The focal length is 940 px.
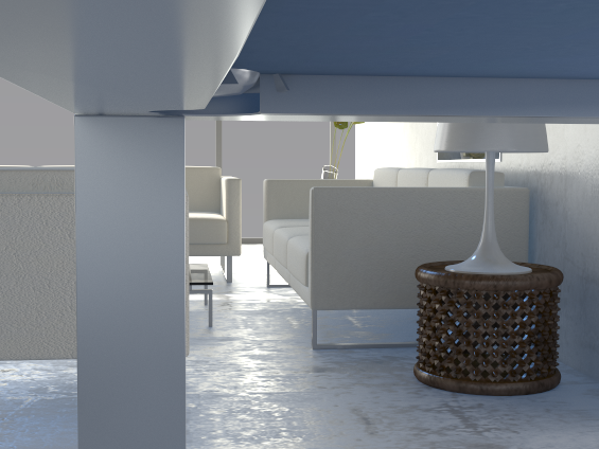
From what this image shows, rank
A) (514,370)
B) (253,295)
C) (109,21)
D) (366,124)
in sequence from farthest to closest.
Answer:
(366,124) > (253,295) > (514,370) > (109,21)

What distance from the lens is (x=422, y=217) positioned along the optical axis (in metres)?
3.38

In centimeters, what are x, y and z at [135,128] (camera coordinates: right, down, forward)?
(-15, -9, 88)

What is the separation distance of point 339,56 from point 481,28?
6.8 inches

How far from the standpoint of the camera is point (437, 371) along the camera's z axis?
2834 millimetres

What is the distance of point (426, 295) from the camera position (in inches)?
113

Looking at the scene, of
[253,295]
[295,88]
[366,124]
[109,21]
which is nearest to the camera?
[109,21]

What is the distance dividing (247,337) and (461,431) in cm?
142

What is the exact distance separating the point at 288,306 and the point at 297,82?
11.9ft

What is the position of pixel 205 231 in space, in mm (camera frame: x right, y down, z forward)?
(-530, 39, 5274)

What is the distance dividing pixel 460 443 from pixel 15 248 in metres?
1.23

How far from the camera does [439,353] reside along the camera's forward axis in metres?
2.83

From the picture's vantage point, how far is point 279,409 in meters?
2.58

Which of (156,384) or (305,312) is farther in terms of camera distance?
(305,312)

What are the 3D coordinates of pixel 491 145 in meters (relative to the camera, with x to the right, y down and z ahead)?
(0.56, -0.23, 2.74)

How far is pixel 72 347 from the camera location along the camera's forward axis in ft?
8.08

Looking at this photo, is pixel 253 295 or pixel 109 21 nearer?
pixel 109 21

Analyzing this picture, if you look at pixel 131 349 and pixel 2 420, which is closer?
pixel 131 349

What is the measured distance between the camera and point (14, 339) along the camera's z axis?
8.01 ft

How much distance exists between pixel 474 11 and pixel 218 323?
3.52 meters

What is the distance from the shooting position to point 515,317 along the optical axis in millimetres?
2727

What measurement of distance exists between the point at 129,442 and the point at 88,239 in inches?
7.8

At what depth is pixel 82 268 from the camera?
0.88 m
